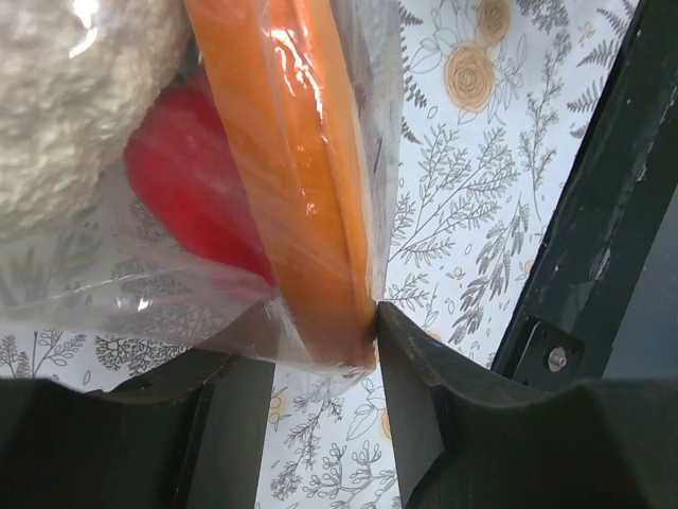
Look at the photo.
- the spot at <438, 193> range from camera: 256 mm
- direct distance the spot at <412, 180>–the spot at <298, 63>: 166 mm
- range offset the spot at <412, 180> behind the spot at <298, 63>: 156 mm
- measured distance the spot at <612, 316> to the spot at <438, 193>: 219 mm
- deeper of the spot at <355, 222> and the spot at <130, 479>: the spot at <355, 222>
- camera distance difference the spot at <612, 316> vs the spot at <398, 385>: 252 mm
- Distance (the spot at <398, 385>, the spot at <355, 222>): 44 mm
